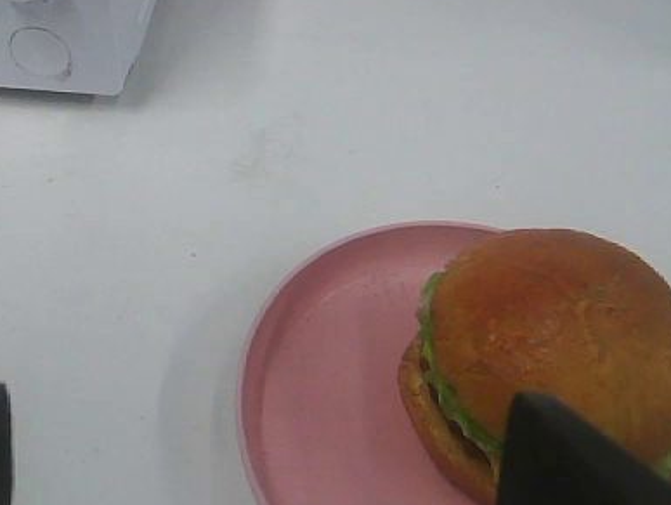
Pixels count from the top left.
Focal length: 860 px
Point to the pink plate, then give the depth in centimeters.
column 319, row 445, 37.7 centimeters
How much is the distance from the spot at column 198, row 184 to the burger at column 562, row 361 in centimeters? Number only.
25.2
